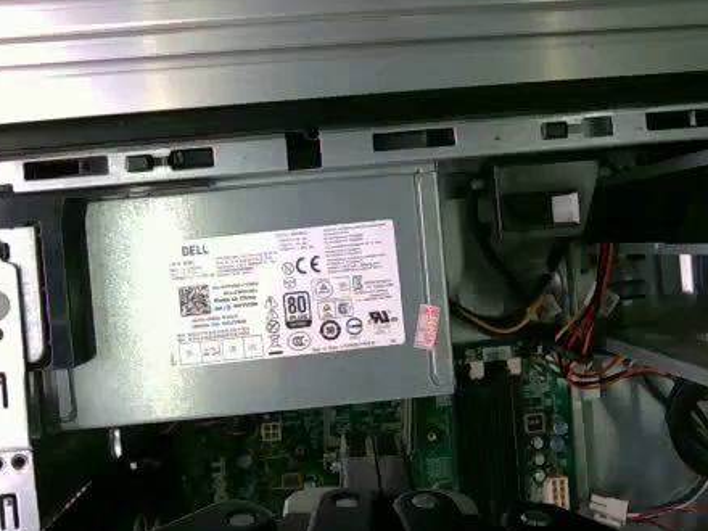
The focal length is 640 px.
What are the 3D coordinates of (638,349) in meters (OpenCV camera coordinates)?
(0.136, 0.040, 0.306)

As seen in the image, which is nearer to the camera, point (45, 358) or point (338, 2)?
point (45, 358)

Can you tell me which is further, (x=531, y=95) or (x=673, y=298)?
(x=673, y=298)

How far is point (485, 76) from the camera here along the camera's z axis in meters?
0.372

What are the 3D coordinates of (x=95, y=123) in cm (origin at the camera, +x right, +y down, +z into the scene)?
(-8.2, -4.5, 20.1)

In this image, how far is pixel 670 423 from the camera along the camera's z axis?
33.3cm

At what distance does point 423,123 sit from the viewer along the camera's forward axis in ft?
0.680

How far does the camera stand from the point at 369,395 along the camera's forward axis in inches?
8.58

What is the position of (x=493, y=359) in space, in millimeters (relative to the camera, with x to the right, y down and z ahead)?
(78, 53, 359)

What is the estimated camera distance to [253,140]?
204mm

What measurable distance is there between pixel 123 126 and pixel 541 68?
0.861 ft

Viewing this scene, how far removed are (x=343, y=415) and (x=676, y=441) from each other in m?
0.177

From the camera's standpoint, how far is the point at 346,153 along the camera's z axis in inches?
8.12

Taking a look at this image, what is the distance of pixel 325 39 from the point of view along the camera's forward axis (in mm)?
368

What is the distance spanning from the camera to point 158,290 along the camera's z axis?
21.3 cm

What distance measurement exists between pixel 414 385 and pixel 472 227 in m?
0.171

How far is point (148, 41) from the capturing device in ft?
1.195

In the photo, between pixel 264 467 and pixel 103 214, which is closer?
pixel 103 214

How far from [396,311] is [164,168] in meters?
0.089

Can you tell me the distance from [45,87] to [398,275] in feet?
0.866

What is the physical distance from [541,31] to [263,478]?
0.995ft
